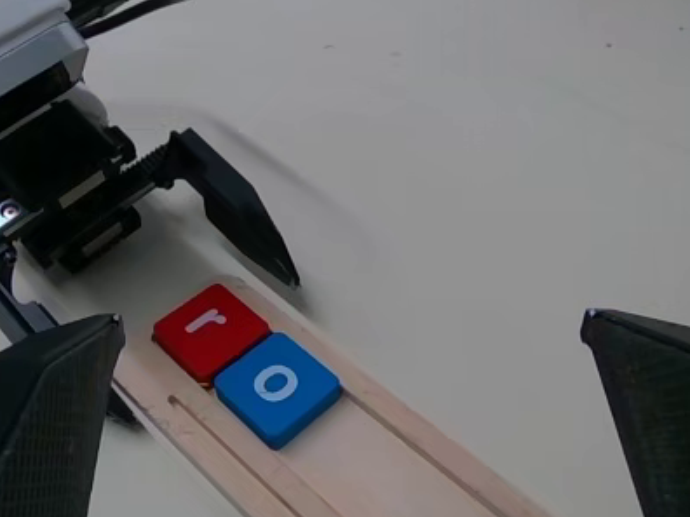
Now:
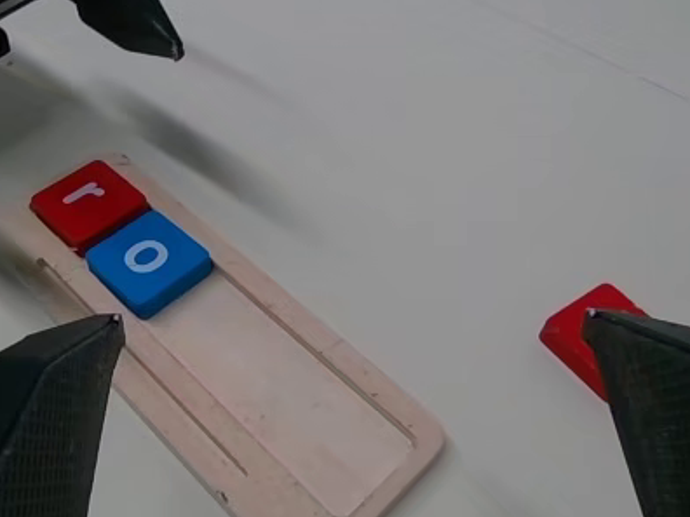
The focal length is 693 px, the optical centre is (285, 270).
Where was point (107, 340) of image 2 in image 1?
on the gripper
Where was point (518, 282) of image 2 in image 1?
hidden
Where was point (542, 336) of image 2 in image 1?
out of view
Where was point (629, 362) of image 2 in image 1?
on the gripper
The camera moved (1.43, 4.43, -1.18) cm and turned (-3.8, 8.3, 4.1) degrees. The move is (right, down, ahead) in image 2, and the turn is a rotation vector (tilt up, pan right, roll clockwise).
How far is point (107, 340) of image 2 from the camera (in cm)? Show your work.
Match in image 1: it moves with the camera, so can't triangulate
Estimated depth ≈ 9.7 cm
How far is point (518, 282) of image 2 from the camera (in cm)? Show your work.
Match in image 1: hidden, so can't triangulate
Estimated depth ≈ 24.0 cm
